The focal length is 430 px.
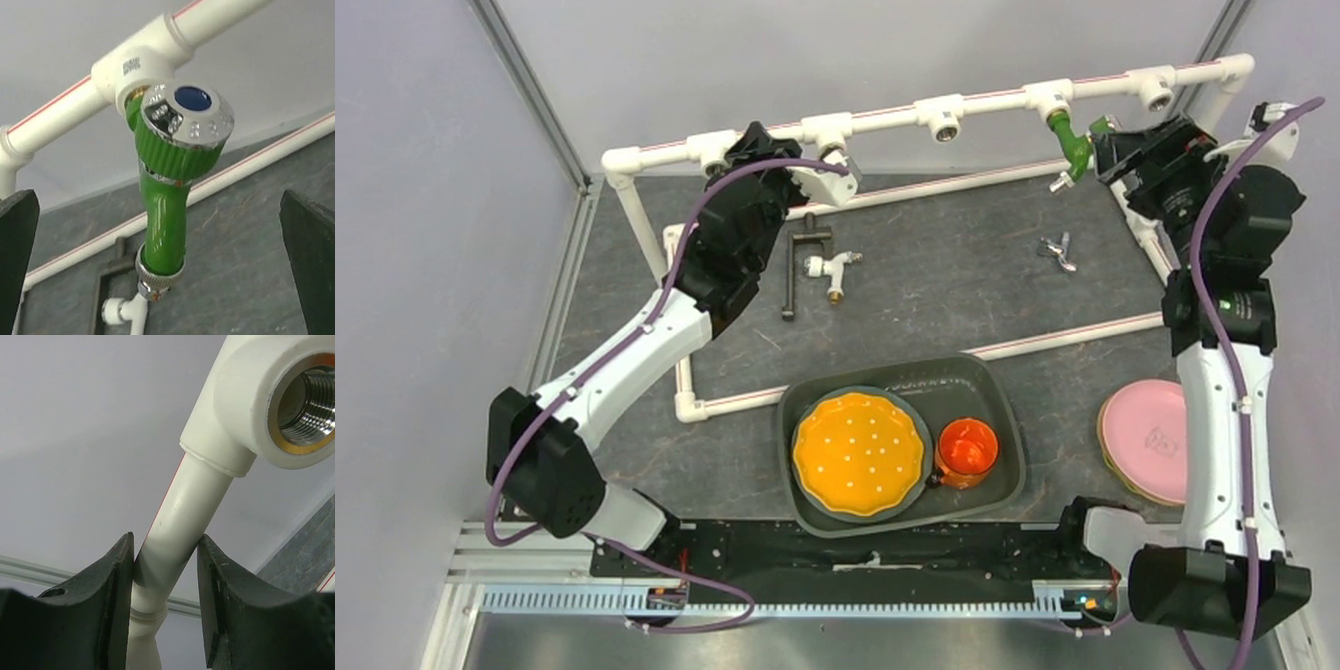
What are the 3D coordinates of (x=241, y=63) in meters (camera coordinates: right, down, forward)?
(0.106, -0.151, 0.611)

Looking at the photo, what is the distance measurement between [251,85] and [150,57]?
0.42m

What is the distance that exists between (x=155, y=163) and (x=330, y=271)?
9.0 centimetres

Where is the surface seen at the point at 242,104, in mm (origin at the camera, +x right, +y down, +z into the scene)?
(118, -100, 677)

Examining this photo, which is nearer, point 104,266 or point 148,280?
point 148,280

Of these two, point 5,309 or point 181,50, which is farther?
point 181,50

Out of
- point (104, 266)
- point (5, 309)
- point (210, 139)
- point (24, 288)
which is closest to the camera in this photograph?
point (5, 309)

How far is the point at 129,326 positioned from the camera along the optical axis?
66.4 cm

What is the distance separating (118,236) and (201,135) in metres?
0.61

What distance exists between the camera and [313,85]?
0.63 meters

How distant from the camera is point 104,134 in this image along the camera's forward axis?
76.4 centimetres

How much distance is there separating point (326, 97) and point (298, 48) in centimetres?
10.8

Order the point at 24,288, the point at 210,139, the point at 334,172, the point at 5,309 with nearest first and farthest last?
the point at 5,309 < the point at 210,139 < the point at 334,172 < the point at 24,288

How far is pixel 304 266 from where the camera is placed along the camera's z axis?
0.13 m

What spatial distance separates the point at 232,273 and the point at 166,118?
18.58 inches

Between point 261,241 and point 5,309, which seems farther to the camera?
point 261,241

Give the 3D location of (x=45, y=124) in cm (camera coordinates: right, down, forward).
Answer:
(-8.5, -3.0, 29.8)

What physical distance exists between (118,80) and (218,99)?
8.8 centimetres

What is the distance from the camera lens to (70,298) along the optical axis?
30.44 inches

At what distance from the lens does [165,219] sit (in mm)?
192

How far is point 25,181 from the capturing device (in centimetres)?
90.3

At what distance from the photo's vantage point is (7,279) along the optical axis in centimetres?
12.2

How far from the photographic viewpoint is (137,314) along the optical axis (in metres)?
0.64
